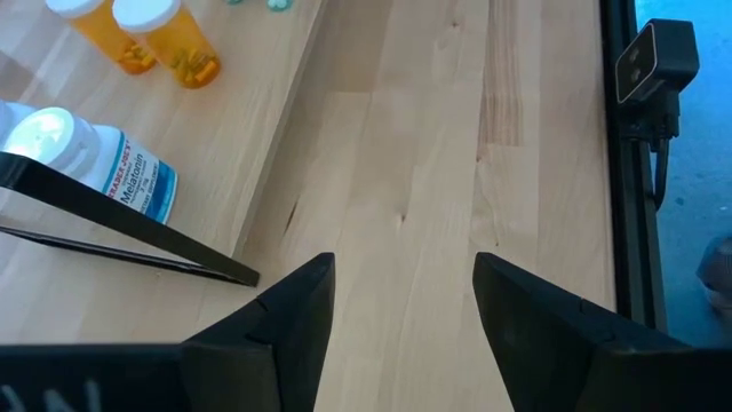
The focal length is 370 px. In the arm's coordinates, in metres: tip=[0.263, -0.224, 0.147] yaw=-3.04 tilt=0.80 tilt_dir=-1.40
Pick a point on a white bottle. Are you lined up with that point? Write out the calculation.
White bottle: at (87, 150)
Where the gripper would land, going straight down: (402, 337)
Error right in the image ≈ -0.164 m
Error up in the image ≈ 0.082 m
Image right, in the arm's axes = (cos(yaw), sin(yaw)) = (cos(-3.04), sin(-3.04)) = (-0.995, -0.101)
Image up, in the arm's axes = (-sin(yaw), cos(yaw)) = (0.101, -0.995)
Move = error right × image right + error up × image up = -0.164 × (-0.995, -0.101) + 0.082 × (0.101, -0.995) = (0.171, -0.065) m
Goal = tip + move = (0.263, -0.224) + (0.171, -0.065) = (0.434, -0.289) m
Distance to move = √(0.171² + (-0.065)²) = 0.183 m
Lined up (within 0.02 m)? 0.183 ≥ 0.02, so no
